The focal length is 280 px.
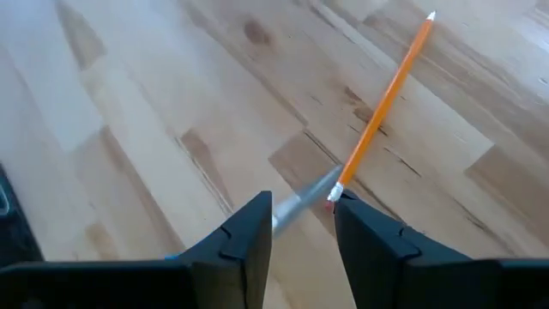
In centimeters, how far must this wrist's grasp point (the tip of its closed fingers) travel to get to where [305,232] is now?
9.5

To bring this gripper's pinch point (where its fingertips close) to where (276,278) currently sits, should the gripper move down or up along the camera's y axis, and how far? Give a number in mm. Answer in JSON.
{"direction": "down", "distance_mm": 65}

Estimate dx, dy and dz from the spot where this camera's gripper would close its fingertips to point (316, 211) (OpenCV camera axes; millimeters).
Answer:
(15, 21, 91)

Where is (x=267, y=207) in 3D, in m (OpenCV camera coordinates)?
(-0.004, 0.017, 0.090)

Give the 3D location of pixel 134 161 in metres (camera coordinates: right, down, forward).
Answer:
(-0.121, 0.005, 0.229)

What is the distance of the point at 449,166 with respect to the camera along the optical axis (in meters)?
0.198

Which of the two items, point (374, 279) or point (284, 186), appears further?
point (284, 186)

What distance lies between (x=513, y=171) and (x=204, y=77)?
0.247 meters

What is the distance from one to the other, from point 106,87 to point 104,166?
0.248ft

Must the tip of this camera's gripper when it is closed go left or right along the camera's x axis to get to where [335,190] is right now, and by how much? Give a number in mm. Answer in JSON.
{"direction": "right", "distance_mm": 29}

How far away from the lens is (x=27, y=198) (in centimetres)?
23.1

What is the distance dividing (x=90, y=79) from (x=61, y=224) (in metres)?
0.133

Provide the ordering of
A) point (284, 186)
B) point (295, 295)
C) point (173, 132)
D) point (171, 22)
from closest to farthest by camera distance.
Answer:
point (295, 295) < point (284, 186) < point (173, 132) < point (171, 22)

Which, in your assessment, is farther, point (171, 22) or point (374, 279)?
point (171, 22)

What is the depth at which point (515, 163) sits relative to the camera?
7.60 inches

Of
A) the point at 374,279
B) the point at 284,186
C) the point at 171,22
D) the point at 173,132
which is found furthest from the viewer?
the point at 171,22

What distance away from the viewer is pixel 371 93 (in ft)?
0.726

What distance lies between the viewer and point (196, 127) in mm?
232

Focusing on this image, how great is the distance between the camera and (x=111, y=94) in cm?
25.2

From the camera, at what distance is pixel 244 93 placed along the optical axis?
0.771 ft

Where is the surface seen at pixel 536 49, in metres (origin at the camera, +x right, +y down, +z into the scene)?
(0.198, -0.082, 0.215)

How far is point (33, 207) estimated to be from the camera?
0.228m

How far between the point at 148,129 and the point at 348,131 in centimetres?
16.6

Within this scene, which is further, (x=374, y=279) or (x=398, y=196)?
(x=398, y=196)

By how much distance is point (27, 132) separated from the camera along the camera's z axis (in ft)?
0.824

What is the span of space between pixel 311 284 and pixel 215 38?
0.726 feet

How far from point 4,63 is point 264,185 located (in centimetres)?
29.7
